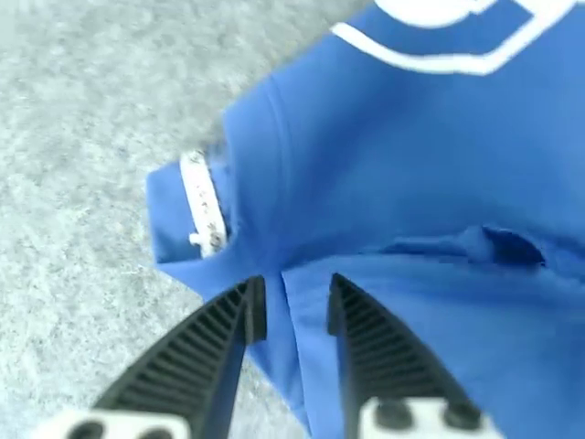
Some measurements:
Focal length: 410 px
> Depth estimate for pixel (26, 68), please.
Around 205 millimeters
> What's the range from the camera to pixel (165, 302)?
Around 190 millimeters
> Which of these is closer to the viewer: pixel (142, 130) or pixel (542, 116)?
Pixel (542, 116)
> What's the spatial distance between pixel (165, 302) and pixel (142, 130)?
Around 79 millimeters
